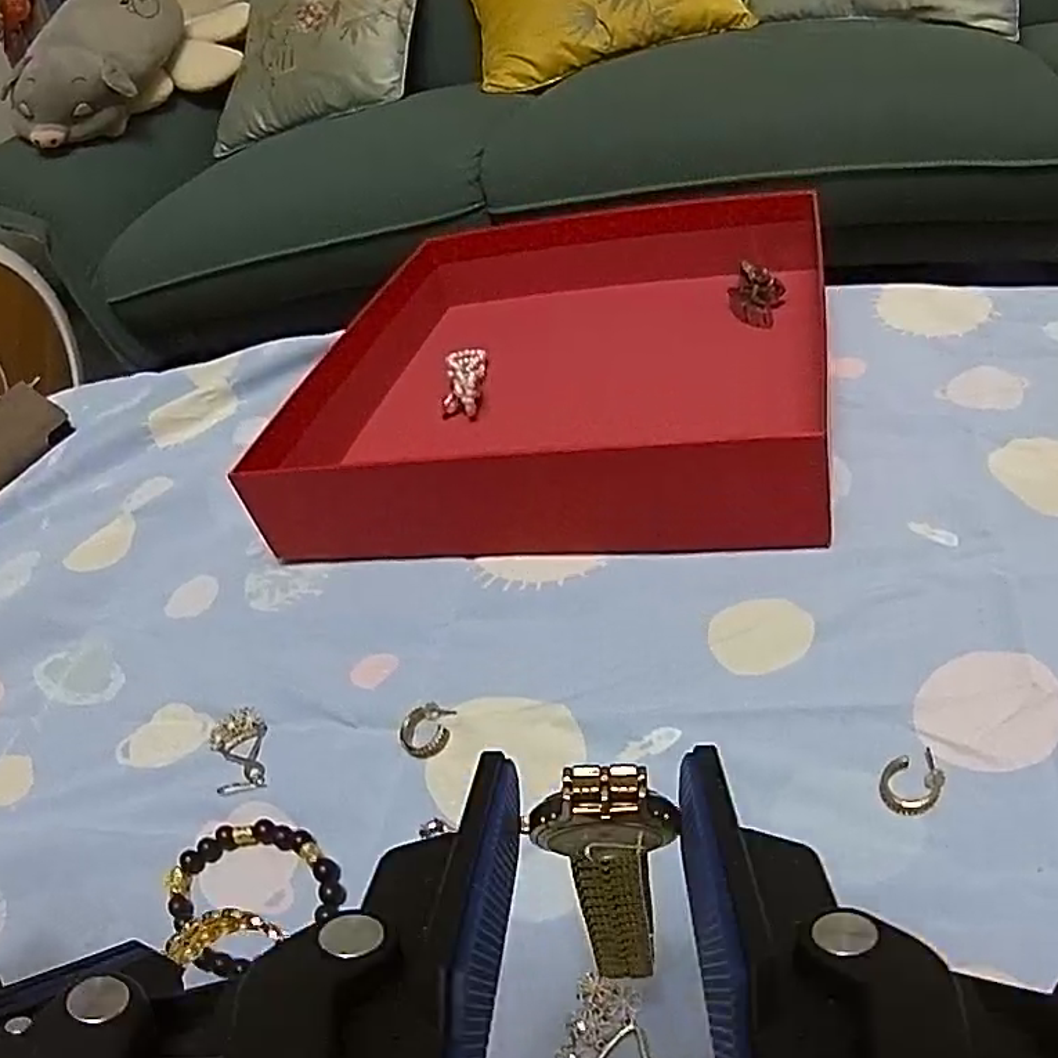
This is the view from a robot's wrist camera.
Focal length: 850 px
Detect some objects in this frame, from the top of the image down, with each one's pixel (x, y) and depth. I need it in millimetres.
silver brooch: [466, 369], 429 mm
red box: [647, 378], 404 mm

